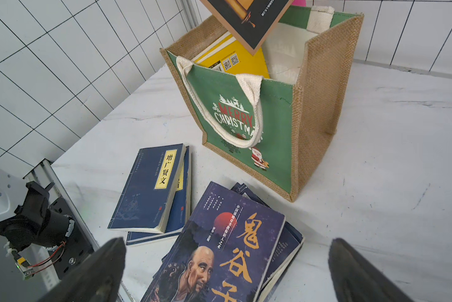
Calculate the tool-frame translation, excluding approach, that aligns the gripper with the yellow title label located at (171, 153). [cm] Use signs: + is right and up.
(-13, -18)
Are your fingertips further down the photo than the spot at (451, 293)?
no
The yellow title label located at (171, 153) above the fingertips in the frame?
yes
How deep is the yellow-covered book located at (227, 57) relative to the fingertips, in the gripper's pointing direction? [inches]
14
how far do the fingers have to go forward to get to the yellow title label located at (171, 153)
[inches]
14
